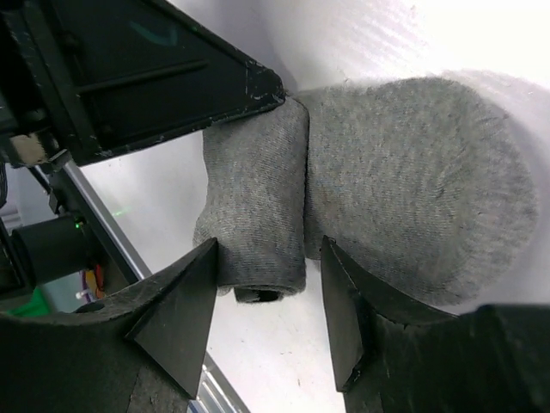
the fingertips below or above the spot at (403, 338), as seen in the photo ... Above.
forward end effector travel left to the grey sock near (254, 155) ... 2.7 centimetres.
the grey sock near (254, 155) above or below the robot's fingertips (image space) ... Above.
